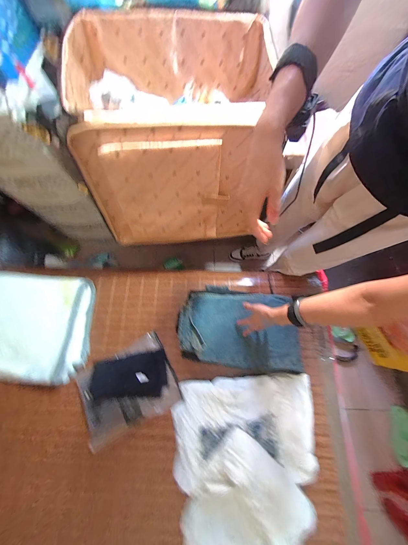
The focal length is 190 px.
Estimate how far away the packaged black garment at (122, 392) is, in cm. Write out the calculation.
Opposite edges: (84, 415), (171, 367)
Real span ~ 35.4 cm
Span in pixels = sqrt((171 - 84)**2 + (415 - 367)**2) = 99 px
Depth = focal length * real span / span in pixels = 190 * 35.4 / 99 = 67.9 cm
